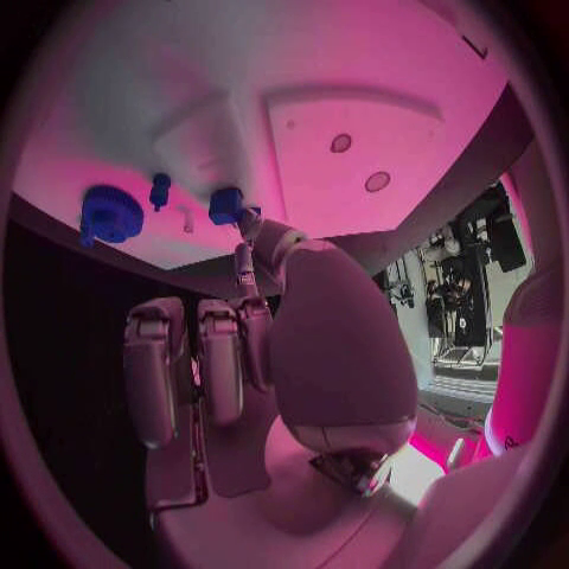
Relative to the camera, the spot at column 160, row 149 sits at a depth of 0.06 meters.
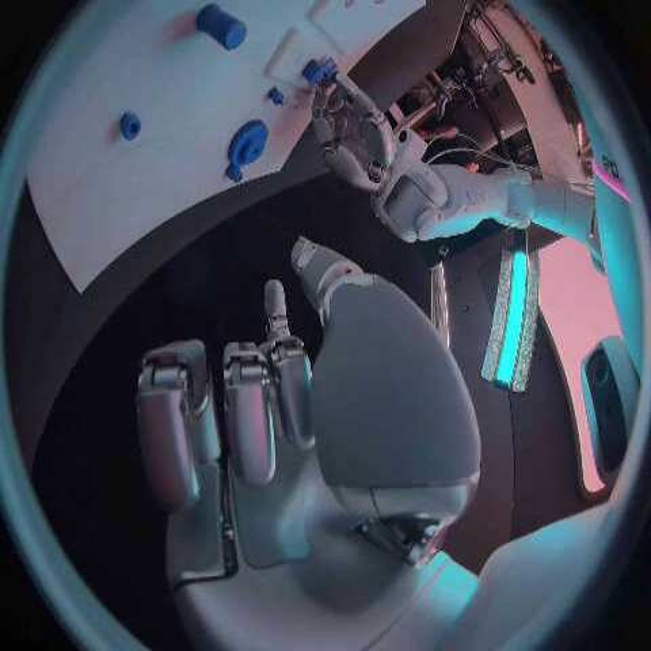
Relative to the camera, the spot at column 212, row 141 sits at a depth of 0.14 meters.
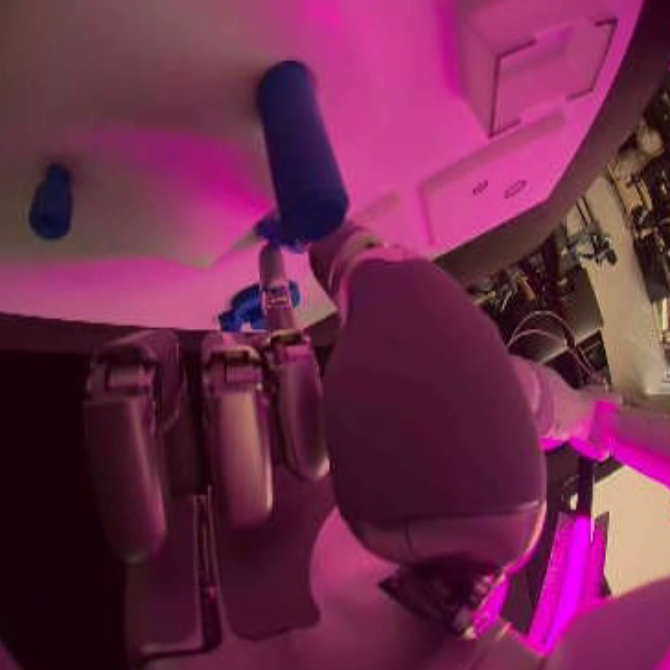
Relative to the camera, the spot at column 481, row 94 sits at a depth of 0.07 meters.
